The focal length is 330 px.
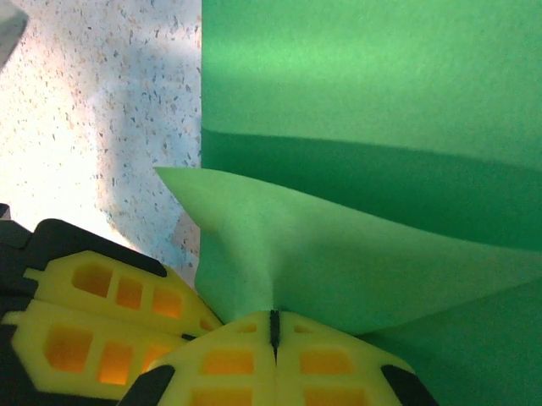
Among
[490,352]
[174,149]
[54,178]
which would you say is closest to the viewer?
[490,352]

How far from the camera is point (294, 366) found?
6.3 cm

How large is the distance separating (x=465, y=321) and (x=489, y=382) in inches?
0.47

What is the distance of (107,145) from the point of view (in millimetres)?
148

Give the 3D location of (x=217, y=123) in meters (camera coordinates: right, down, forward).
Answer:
(-0.016, -0.025, 0.098)

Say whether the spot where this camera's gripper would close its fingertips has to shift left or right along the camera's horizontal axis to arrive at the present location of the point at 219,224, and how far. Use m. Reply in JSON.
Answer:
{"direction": "left", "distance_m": 0.017}

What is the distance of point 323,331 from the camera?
0.254ft

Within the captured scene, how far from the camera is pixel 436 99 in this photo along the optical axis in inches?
2.34

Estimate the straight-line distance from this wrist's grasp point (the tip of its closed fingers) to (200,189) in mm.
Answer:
48

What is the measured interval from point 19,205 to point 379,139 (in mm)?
307

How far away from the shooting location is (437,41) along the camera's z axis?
0.058 metres

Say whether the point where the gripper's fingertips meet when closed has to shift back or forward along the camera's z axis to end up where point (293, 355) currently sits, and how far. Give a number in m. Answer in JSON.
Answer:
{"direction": "back", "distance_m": 0.026}

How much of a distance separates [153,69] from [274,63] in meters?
0.055

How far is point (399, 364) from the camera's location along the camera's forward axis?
0.063 metres

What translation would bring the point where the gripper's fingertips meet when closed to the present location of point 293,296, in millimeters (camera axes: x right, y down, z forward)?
(4, -11, -5)

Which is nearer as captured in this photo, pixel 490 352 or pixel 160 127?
pixel 490 352

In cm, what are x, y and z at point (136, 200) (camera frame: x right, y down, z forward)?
(-5.7, -0.3, 13.8)

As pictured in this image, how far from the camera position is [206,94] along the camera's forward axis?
0.099m

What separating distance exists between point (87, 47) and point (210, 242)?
107mm

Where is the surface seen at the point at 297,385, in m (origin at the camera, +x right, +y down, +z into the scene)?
(0.004, 0.031, 0.057)

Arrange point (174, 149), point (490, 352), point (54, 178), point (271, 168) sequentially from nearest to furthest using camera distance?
point (490, 352) → point (271, 168) → point (174, 149) → point (54, 178)

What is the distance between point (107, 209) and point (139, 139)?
0.049 meters

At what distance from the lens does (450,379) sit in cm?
6.6

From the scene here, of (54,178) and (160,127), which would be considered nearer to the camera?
(160,127)

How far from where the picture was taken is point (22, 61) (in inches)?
7.96
